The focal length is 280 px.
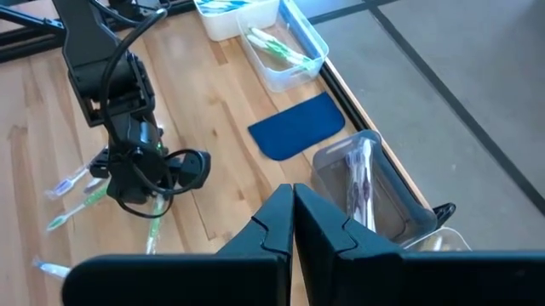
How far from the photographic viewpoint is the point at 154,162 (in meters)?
0.338

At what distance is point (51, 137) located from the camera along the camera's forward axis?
0.558 m

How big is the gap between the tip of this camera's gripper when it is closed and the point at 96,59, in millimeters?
321

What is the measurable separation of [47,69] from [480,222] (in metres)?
1.783

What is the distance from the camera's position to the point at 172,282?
0.114 ft

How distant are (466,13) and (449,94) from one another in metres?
0.790

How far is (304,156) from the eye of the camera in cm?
56.1

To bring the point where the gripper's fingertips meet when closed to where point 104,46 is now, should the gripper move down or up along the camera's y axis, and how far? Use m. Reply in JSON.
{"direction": "up", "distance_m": 0.139}

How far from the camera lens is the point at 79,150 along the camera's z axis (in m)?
0.548

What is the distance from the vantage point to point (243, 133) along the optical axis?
0.577m

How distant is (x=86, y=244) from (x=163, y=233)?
0.130 metres

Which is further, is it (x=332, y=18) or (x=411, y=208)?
(x=332, y=18)

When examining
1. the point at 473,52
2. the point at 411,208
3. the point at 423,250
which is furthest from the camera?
the point at 473,52

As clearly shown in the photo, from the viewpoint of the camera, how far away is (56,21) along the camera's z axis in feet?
2.015

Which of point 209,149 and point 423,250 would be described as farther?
point 209,149

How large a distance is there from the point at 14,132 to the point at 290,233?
72.2 centimetres

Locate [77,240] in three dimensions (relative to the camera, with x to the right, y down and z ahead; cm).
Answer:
(-33.8, 15.7, 47.9)

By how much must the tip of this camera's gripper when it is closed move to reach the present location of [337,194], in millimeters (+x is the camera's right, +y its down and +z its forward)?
(116, 64, 417)

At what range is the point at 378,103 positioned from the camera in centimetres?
161.9

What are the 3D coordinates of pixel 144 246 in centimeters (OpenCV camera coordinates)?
(-22.0, 16.6, 48.0)

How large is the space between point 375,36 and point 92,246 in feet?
6.371

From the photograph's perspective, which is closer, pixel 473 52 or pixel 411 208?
pixel 411 208

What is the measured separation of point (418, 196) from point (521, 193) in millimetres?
1366

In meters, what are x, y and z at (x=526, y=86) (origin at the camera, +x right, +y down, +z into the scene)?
(1.595, -0.401, 1.716)

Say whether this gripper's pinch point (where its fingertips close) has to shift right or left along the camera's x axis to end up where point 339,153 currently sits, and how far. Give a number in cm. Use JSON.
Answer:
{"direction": "right", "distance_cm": 11.6}

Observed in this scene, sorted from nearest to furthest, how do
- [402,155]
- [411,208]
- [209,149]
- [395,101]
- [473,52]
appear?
[411,208], [209,149], [402,155], [395,101], [473,52]

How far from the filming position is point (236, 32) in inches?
26.55
